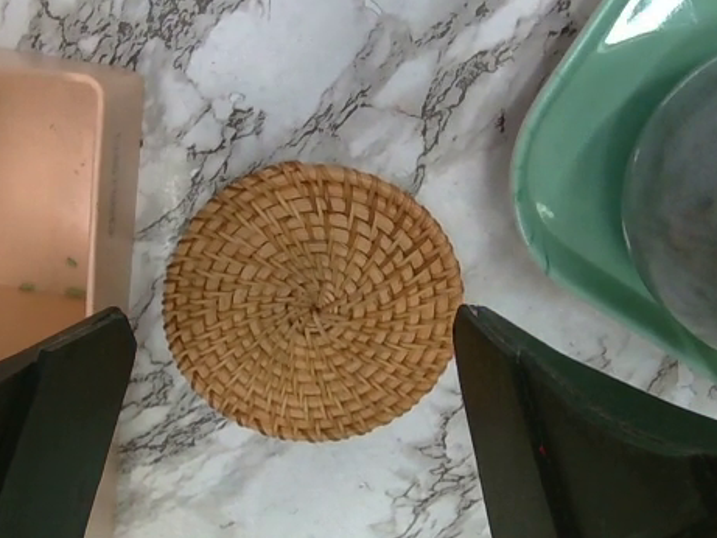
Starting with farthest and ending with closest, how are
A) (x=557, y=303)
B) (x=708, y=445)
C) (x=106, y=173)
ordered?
1. (x=557, y=303)
2. (x=106, y=173)
3. (x=708, y=445)

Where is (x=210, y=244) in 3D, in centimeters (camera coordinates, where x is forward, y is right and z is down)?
(20.7, -5.1, -0.8)

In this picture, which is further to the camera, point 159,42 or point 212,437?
point 212,437

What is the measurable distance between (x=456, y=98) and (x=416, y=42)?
0.023 metres

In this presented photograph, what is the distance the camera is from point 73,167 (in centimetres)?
19.7

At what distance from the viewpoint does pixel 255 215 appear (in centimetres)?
20.4

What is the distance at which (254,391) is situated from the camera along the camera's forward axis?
0.742 feet

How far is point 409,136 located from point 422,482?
141 mm

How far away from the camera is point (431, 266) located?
8.49 inches

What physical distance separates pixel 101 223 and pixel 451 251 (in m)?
0.115

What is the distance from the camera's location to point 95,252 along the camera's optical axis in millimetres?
168

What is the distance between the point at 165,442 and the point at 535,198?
167mm

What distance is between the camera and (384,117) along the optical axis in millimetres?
202

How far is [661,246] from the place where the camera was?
168 millimetres

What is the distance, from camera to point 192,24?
0.187 m

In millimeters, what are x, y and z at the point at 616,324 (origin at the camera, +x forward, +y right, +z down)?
(235, 97, 21)

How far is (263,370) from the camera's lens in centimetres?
22.5

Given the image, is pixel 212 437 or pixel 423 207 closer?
pixel 423 207

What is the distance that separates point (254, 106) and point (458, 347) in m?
0.104

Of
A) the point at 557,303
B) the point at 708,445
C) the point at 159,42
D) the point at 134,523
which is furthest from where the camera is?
the point at 134,523

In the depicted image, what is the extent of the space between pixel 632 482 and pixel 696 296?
0.108 m

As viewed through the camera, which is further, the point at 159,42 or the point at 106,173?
the point at 159,42

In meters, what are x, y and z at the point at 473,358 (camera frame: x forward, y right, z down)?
(0.137, 0.025, 0.020)
